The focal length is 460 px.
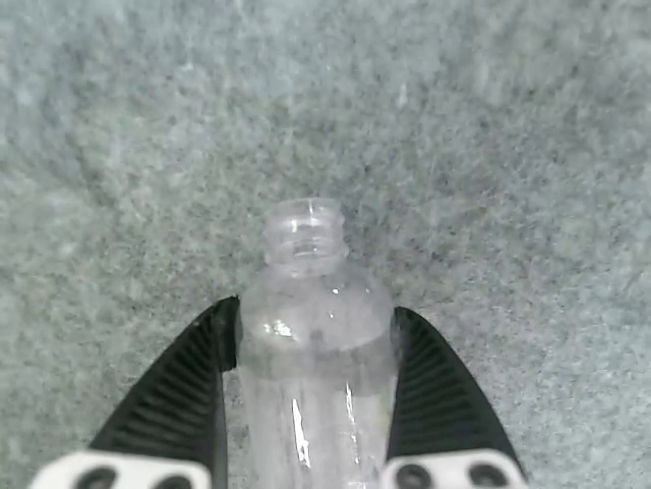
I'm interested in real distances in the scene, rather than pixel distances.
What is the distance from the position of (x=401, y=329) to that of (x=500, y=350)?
48 millimetres

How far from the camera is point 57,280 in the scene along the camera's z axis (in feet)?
0.426

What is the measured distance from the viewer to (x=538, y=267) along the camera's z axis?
142 millimetres

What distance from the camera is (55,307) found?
13.2cm

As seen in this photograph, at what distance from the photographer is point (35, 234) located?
126 mm

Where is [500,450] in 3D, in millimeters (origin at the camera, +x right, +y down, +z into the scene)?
(29, 36, 81)

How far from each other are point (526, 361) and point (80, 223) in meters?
0.142

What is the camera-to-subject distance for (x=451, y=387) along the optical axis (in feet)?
0.321

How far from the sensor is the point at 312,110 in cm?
12.2

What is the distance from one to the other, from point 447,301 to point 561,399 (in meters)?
0.058

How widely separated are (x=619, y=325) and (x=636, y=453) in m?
0.057

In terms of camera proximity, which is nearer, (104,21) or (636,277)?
(104,21)

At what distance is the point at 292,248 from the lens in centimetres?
12.1

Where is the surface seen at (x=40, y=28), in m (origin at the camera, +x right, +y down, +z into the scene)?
(-0.072, -0.053, 0.111)

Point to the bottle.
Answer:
(310, 325)

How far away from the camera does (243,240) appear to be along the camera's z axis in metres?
0.131

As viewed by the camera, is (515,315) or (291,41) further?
(515,315)

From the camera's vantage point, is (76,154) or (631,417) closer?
(76,154)
